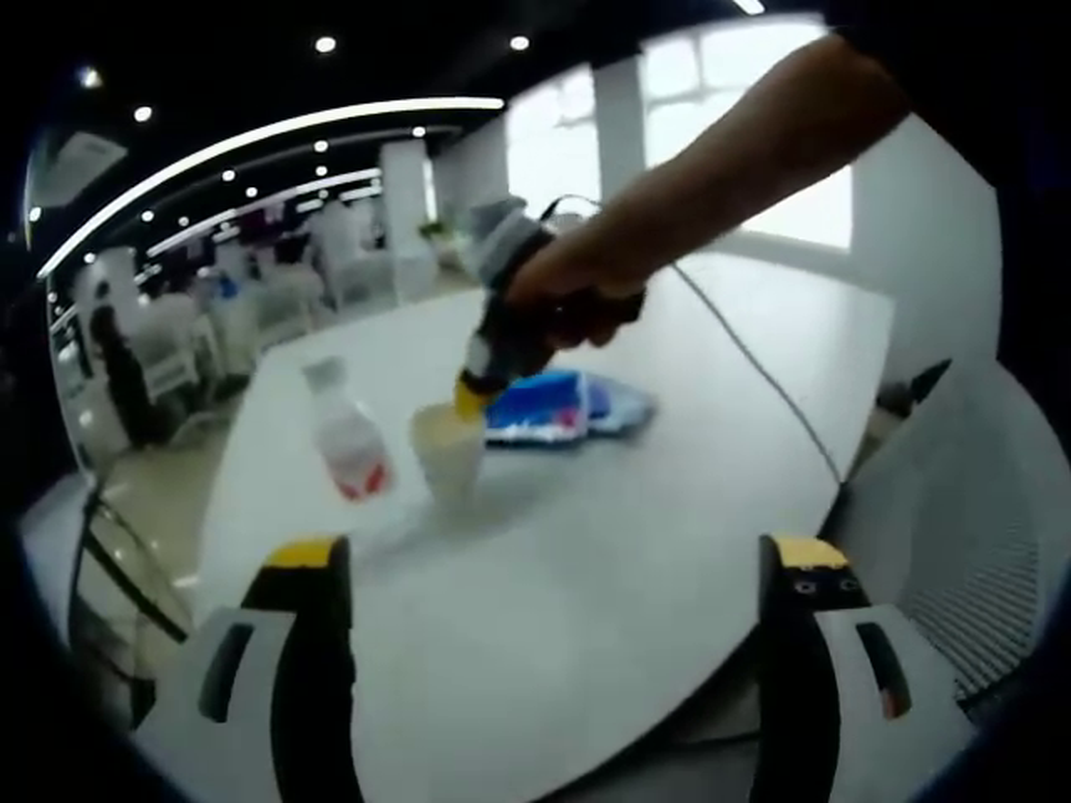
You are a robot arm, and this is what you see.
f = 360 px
Input: Gust hitting the bottle at x=347, y=435 on its centre-facing side: would it move right or left in the photo? Answer in JSON.
Output: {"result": "left"}
Input: If you had to point to where the bottle at x=347, y=435 isn't, would you point left or right of centre? Answer in JSON.
Output: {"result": "right"}
